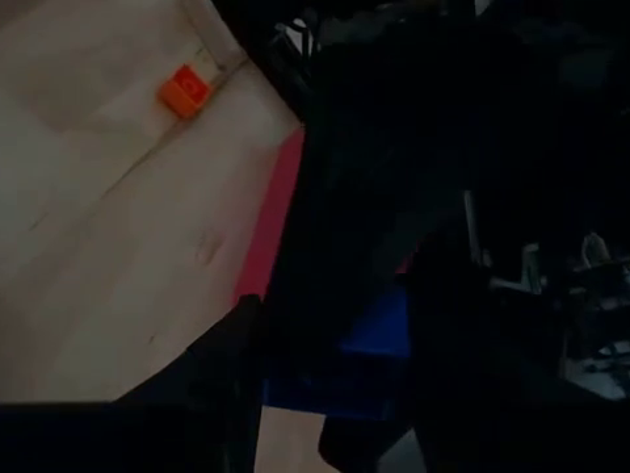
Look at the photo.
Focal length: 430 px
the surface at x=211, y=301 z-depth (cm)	32.7
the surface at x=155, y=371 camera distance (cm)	27.3
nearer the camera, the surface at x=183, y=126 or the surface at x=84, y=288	surface at x=84, y=288
